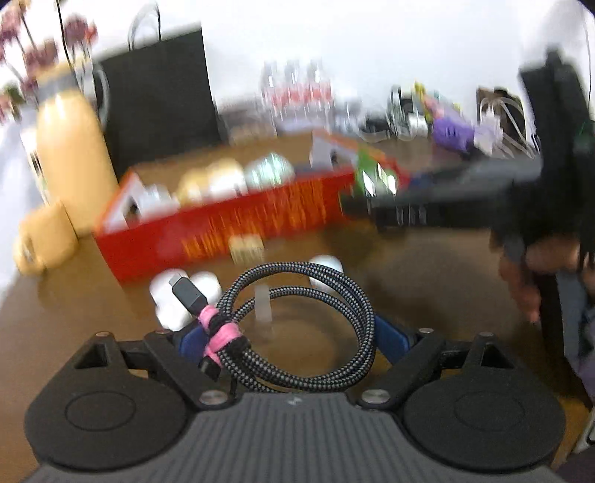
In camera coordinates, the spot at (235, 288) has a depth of 14.5 cm.
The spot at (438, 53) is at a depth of 72.8 cm.
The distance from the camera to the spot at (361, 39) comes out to 63.6 cm.
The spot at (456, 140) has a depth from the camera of 55.4 cm.
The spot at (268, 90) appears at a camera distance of 60.8 cm.
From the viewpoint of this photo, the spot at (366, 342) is 12.5 cm away.
